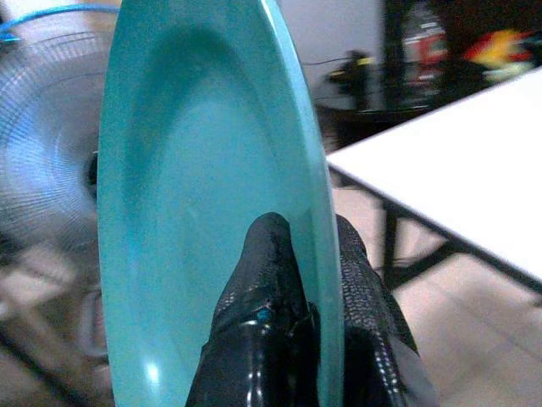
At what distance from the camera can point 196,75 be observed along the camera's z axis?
12.5cm

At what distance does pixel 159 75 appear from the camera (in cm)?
14.2

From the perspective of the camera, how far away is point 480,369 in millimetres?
839

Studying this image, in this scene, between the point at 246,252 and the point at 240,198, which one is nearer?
the point at 246,252

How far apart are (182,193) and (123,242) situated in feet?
0.238

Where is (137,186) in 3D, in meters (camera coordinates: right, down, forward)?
(-0.072, -0.007, 0.184)

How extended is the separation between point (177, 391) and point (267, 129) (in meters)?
0.138

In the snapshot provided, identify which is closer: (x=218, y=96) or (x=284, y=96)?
(x=284, y=96)

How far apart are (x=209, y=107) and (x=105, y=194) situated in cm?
10.5

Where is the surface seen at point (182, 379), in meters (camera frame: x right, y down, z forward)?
(-0.043, 0.086, 0.163)

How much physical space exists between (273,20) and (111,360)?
0.196 m

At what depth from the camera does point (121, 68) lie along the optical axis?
154 millimetres

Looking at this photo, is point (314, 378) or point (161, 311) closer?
point (314, 378)

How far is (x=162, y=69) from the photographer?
139 mm

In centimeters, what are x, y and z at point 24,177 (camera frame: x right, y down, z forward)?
(-32.7, -2.7, 45.4)

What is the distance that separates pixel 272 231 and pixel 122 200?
0.140 metres

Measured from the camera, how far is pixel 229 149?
11.7 cm

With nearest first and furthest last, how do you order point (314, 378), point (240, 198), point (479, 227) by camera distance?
point (314, 378), point (240, 198), point (479, 227)

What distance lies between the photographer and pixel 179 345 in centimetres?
16.8

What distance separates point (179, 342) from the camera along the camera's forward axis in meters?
0.169

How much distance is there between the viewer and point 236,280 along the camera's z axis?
0.226ft

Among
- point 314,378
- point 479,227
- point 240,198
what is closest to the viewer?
point 314,378

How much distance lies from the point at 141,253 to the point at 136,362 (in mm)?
58
